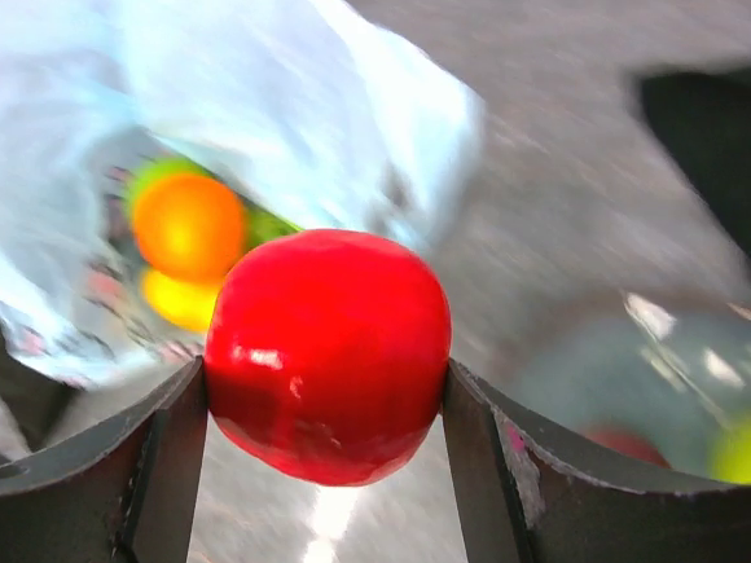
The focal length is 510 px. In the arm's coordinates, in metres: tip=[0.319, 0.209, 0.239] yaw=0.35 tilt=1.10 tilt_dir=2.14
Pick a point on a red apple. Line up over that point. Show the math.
Red apple: pixel (326, 356)
Spot straight below the gripper: (327, 374)
Error right in the picture ≈ 0.011 m
Error up in the picture ≈ 0.003 m
Picture right, in the arm's axes = (cos(yaw), sin(yaw)) = (cos(0.35), sin(0.35)) = (0.939, 0.343)
Picture up, in the arm's axes = (-sin(yaw), cos(yaw)) = (-0.343, 0.939)
Move = error right × picture right + error up × picture up = 0.011 × (0.939, 0.343) + 0.003 × (-0.343, 0.939) = (0.009, 0.007) m
Goal = tip + move = (0.319, 0.209) + (0.009, 0.007) = (0.328, 0.216) m
Length of the move = √(0.009² + 0.007²) = 0.011 m
Lined up before the move (within 0.02 m)? 0.011 < 0.02, so yes
